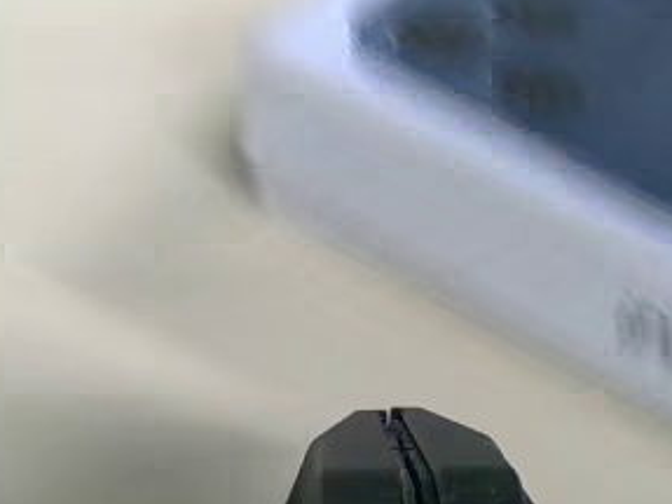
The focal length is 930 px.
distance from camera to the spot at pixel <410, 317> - 15.7 cm
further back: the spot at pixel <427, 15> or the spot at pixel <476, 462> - the spot at pixel <427, 15>
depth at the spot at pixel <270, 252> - 16.5 cm
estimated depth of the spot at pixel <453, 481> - 7.2 cm
